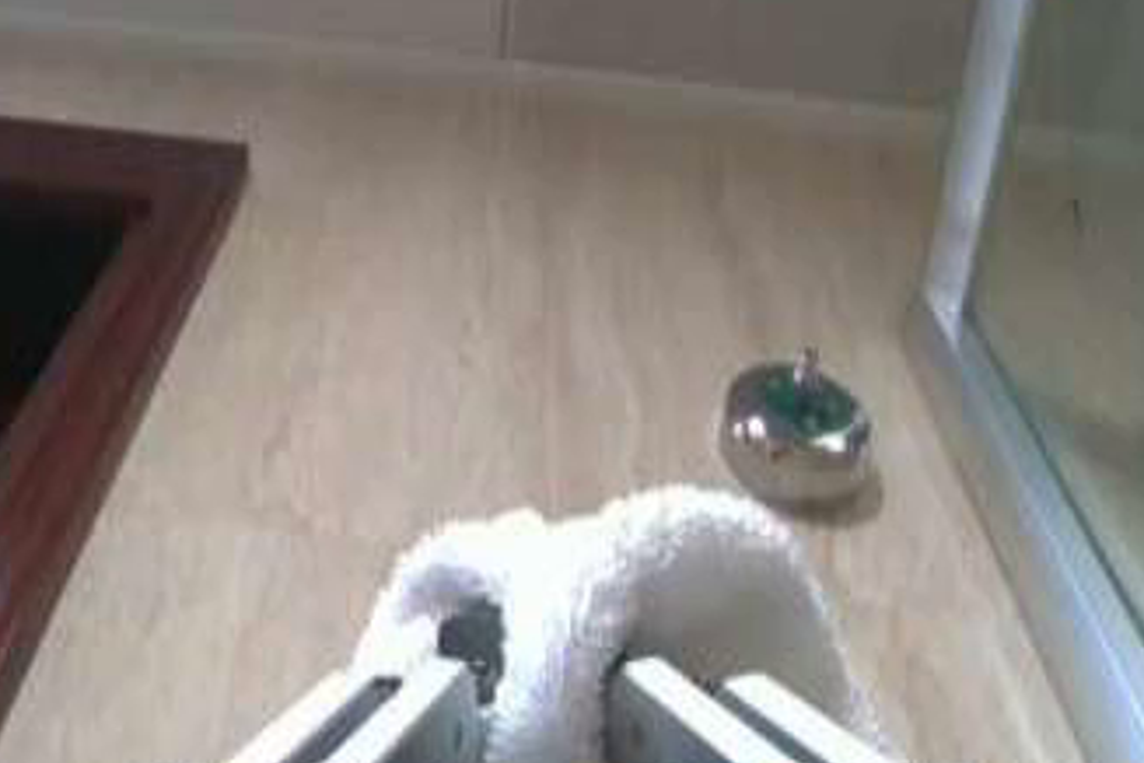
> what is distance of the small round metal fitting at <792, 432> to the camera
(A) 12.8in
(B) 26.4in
B
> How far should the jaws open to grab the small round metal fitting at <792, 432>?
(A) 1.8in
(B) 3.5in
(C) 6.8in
B
